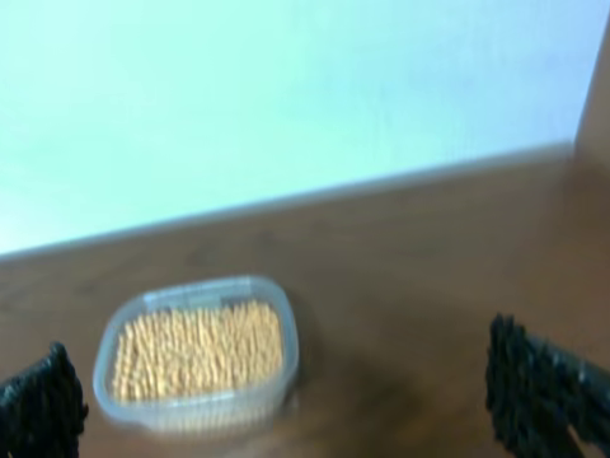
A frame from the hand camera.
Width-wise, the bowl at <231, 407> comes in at 15.8 cm.
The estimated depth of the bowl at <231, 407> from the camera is 28.8 cm.
